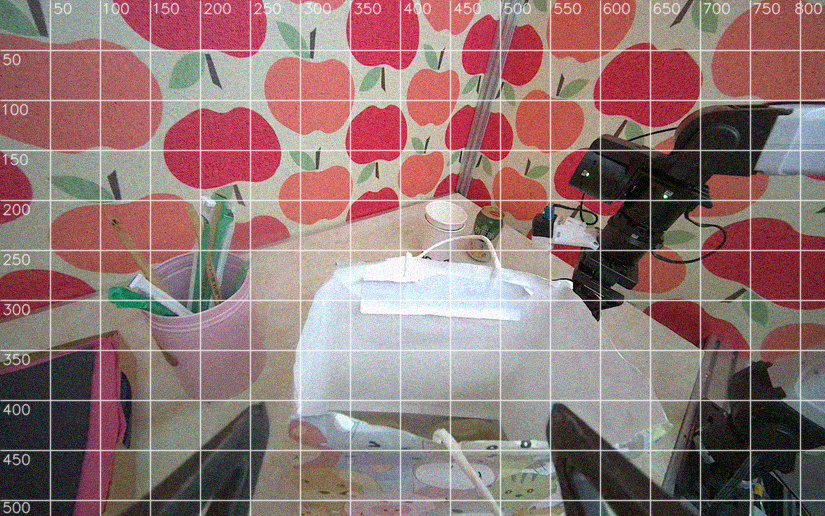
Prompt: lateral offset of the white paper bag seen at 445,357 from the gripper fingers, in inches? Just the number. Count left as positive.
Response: -1.8

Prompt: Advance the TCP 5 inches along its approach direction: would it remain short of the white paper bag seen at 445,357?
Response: yes

